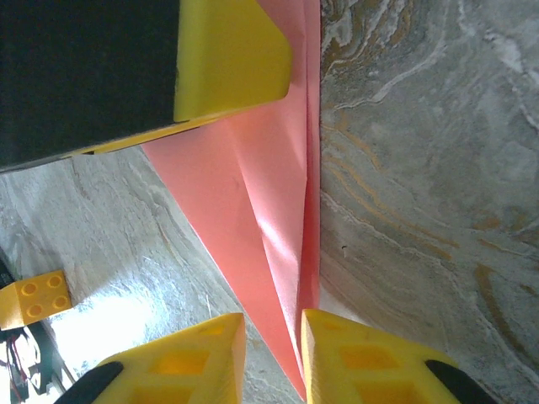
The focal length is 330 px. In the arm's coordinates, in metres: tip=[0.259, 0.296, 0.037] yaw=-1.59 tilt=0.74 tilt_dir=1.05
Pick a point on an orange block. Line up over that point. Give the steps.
Orange block: at (34, 298)
Where the gripper would land: (312, 303)
Offset right in the picture ≈ -0.222 m
Offset up in the picture ≈ -0.045 m
Picture right, in the arm's axes = (cos(yaw), sin(yaw)) = (cos(-1.59), sin(-1.59)) = (-0.019, -1.000)
Picture up, in the arm's axes = (-sin(yaw), cos(yaw)) = (1.000, -0.019)
Move = offset right × picture right + offset up × picture up = -0.222 × (-0.019, -1.000) + (-0.045) × (1.000, -0.019) = (-0.041, 0.223) m
Target = tip + move = (0.259, 0.296) + (-0.041, 0.223) = (0.218, 0.519) m
Length of the move = √((-0.041)² + 0.223²) = 0.227 m
Lined up before moving (within 0.02 m)? 0.227 ≥ 0.02, so no
